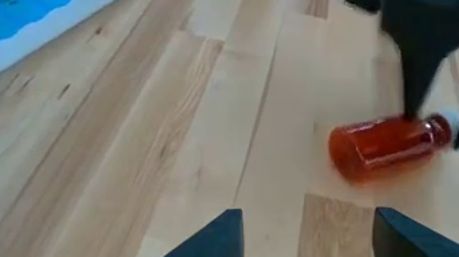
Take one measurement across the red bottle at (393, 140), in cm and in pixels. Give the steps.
Actual size ≈ 3.9 cm
Edges: (389, 116), (399, 168)
Apparent size = √((399 - 389)² + (168 - 116)²) = 53 px
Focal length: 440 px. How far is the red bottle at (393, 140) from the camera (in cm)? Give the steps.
Distance = focal length × actual size / apparent size = 440 × 3.9 / 53 = 32.4 cm
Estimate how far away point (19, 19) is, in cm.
30.7
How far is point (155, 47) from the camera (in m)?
0.363
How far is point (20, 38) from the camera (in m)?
0.306
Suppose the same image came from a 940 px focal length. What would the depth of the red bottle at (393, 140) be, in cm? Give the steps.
Distance = focal length × actual size / apparent size = 940 × 3.9 / 53 = 69.2 cm
